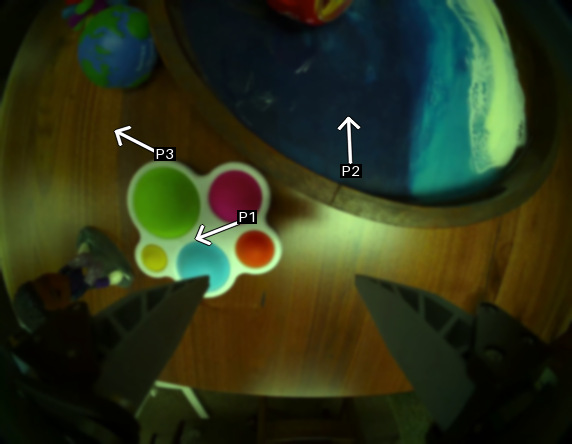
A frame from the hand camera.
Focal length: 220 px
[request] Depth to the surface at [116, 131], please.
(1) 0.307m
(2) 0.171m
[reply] (2) 0.171m
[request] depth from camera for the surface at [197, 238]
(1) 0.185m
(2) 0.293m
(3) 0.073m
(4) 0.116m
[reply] (1) 0.185m
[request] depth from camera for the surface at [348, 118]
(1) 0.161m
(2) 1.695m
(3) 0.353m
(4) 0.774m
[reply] (1) 0.161m
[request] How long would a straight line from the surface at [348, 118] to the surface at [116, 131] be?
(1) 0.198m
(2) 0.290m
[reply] (1) 0.198m
